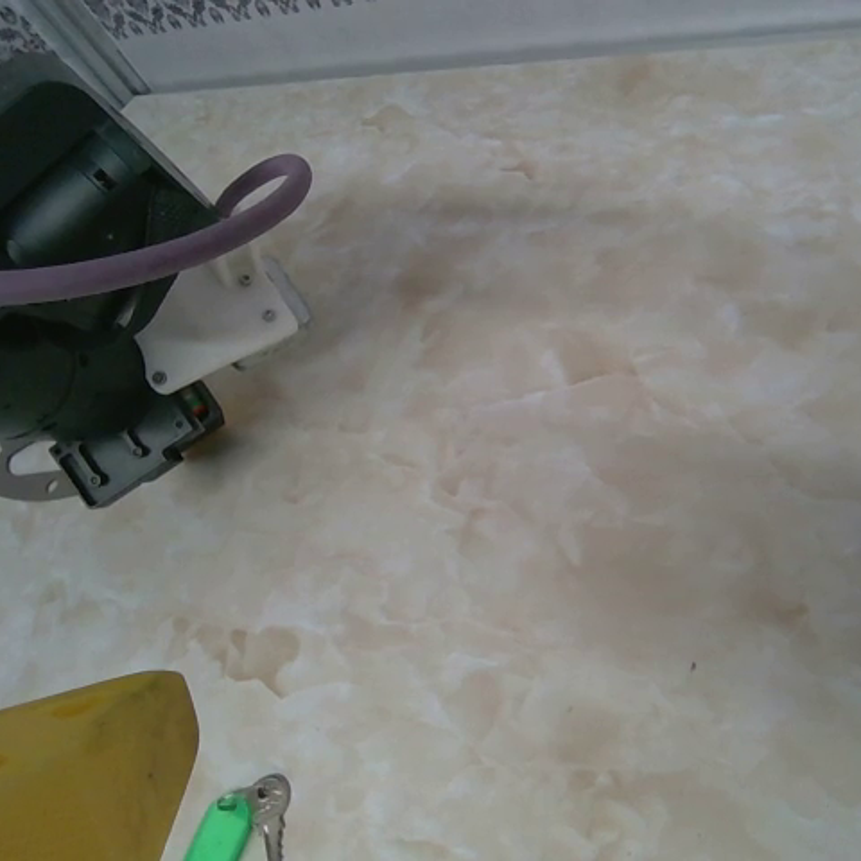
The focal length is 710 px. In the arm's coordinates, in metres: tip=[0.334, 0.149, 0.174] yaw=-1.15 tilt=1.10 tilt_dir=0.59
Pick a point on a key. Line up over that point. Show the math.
Key: pixel (269, 797)
Spot straight below the gripper: (708, 839)
Error right in the picture ≈ -0.164 m
Error up in the picture ≈ 0.021 m
Picture right, in the arm's axes = (cos(yaw), sin(yaw)) = (cos(-1.15), sin(-1.15)) = (0.408, -0.913)
Picture up, in the arm's axes = (-sin(yaw), cos(yaw)) = (0.913, 0.408)
Move = error right × picture right + error up × picture up = -0.164 × (0.408, -0.913) + 0.021 × (0.913, 0.408) = (-0.048, 0.158) m
Target = tip + move = (0.334, 0.149) + (-0.048, 0.158) = (0.286, 0.307) m
Length of the move = √((-0.048)² + 0.158²) = 0.165 m
Lined up before the move (within 0.02 m)? 0.165 ≥ 0.02, so no
